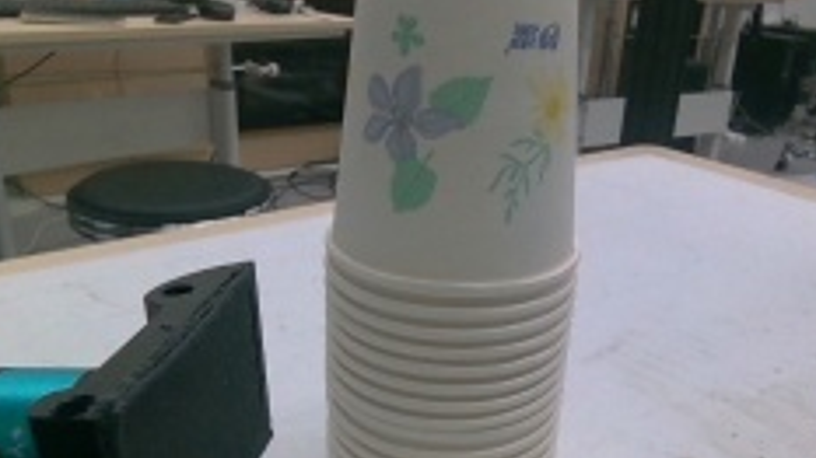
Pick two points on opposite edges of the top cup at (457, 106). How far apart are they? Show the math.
Physical size ≈ 5.7 cm
Endpoints: (346, 101), (577, 112)
Size in the image = √((577 - 346)² + (112 - 101)²) = 231 px
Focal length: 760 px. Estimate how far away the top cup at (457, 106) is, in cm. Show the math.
Distance from the camera = focal length · physical size / size in the image = 760 · 5.7 / 231 = 18.8 cm
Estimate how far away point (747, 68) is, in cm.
366.5
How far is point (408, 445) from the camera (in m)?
0.207
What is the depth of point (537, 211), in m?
0.189
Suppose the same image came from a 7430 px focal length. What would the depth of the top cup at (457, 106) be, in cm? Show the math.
Distance from the camera = focal length · physical size / size in the image = 7430 · 5.7 / 231 = 183.3 cm
